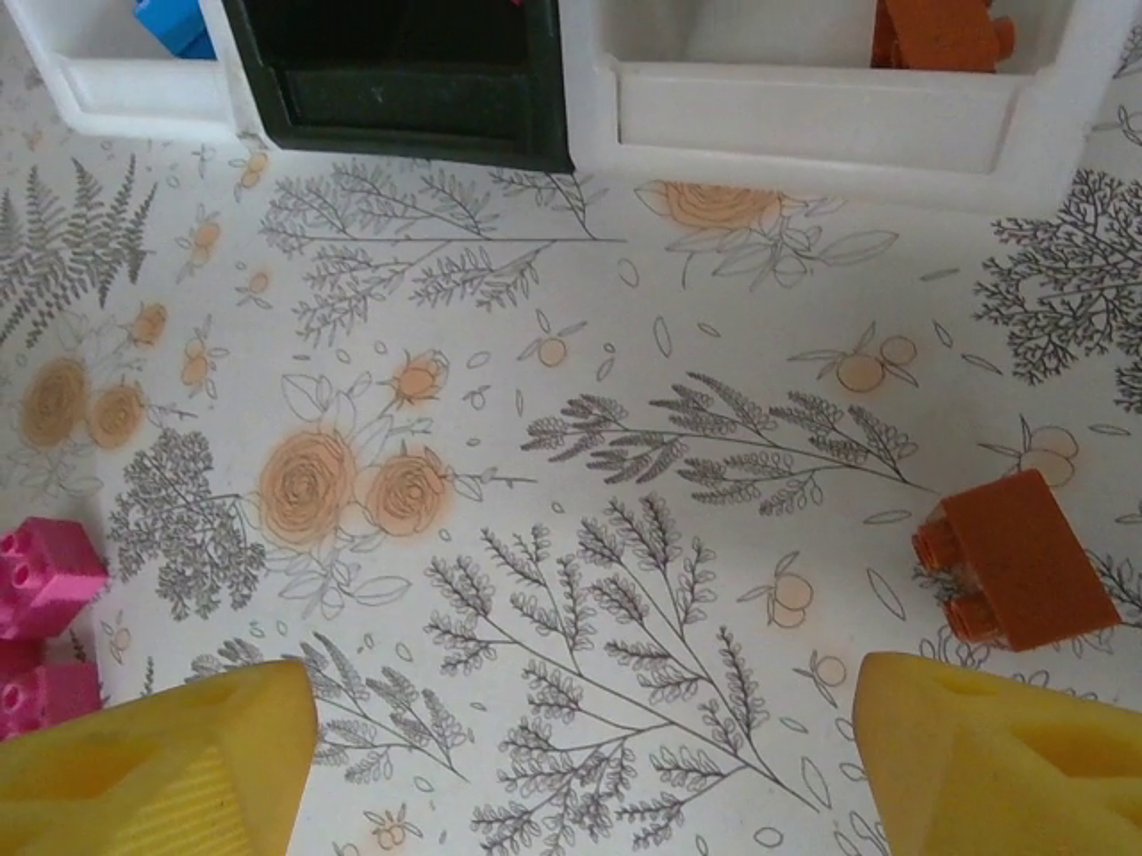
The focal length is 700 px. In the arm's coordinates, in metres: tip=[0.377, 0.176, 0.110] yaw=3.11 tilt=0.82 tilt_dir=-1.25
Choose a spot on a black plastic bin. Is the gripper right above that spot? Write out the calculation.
Black plastic bin: at (411, 134)
Going straight down, the gripper lands at: (711, 674)
Error right in the image ≈ -0.076 m
Error up in the image ≈ 0.162 m
Image right, in the arm's axes = (cos(yaw), sin(yaw)) = (cos(3.11), sin(3.11)) = (-1.000, 0.032)
Image up, in the arm's axes = (-sin(yaw), cos(yaw)) = (-0.032, -1.000)
Move = error right × image right + error up × image up = -0.076 × (-1.000, 0.032) + 0.162 × (-0.032, -1.000) = (0.071, -0.164) m
Goal = tip + move = (0.377, 0.176) + (0.071, -0.164) = (0.448, 0.012) m
Length of the move = √(0.071² + (-0.164)²) = 0.179 m
Lined up (within 0.02 m)? 0.179 ≥ 0.02, so no
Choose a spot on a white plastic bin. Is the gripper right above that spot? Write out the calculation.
White plastic bin: at (134, 90)
Going straight down, the gripper lands at: (711, 674)
Error right in the image ≈ -0.197 m
Error up in the image ≈ 0.213 m
Image right, in the arm's axes = (cos(yaw), sin(yaw)) = (cos(3.11), sin(3.11)) = (-1.000, 0.032)
Image up, in the arm's axes = (-sin(yaw), cos(yaw)) = (-0.032, -1.000)
Move = error right × image right + error up × image up = -0.197 × (-1.000, 0.032) + 0.213 × (-0.032, -1.000) = (0.190, -0.219) m
Goal = tip + move = (0.377, 0.176) + (0.190, -0.219) = (0.567, -0.043) m
Length of the move = √(0.190² + (-0.219)²) = 0.290 m
Lined up (within 0.02 m)? 0.290 ≥ 0.02, so no
